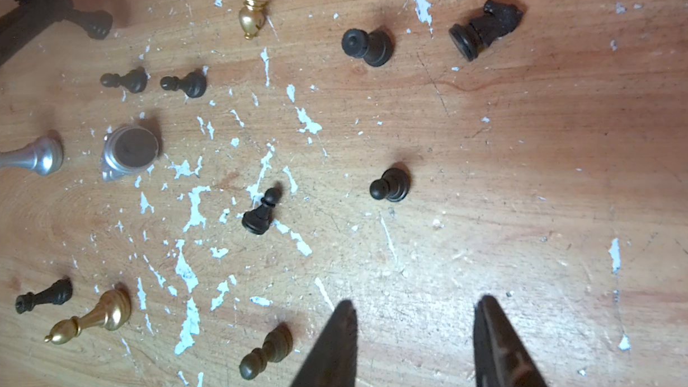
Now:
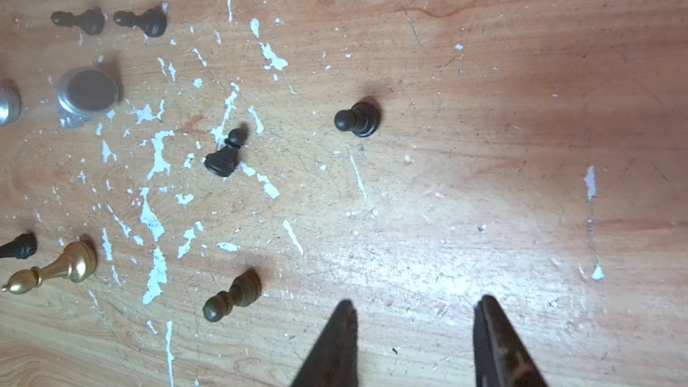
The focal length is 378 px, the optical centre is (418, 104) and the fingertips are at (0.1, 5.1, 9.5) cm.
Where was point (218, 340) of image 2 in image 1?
out of view
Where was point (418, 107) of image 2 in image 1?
[447, 174]
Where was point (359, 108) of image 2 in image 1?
[391, 175]
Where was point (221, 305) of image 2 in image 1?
[256, 362]
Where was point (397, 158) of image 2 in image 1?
[426, 222]
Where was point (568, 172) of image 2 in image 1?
[593, 243]
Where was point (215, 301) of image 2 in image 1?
[251, 358]
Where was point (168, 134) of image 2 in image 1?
[204, 189]
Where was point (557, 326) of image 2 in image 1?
out of view
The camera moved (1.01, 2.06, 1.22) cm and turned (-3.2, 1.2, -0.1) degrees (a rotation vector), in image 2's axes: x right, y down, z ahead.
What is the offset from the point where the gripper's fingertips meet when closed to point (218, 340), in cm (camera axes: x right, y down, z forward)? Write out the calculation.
Match in image 1: out of view, so can't triangulate
Depth by eye ≈ 22.2 cm
Right of the camera ≈ -11.8 cm
Down from the camera ≈ 13.0 cm
Offset = (right, down, depth) − fingertips = (-11.8, 13.0, 22.2) − (0.1, 5.1, 9.5) = (-11.9, 7.9, 12.7) cm
Between the fingers? no
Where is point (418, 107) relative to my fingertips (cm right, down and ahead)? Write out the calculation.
Match in image 1: (447, 174)
Lens distortion: small, but non-square pixels can throw off triangulation
Depth by eye ≈ 17.5 cm
Right of the camera = (x − centre x) × depth / focal length = (418 − 418) × 17.5 / 378 = 0.0 cm
Down from the camera = (y − centre y) × depth / focal length = (107 − 104) × 17.5 / 378 = 0.1 cm
Offset = (right, down, depth) − fingertips = (0.0, 0.1, 17.5) − (0.1, 5.1, 9.5) = (-0.1, -5.0, 8.0) cm
Between the fingers? no
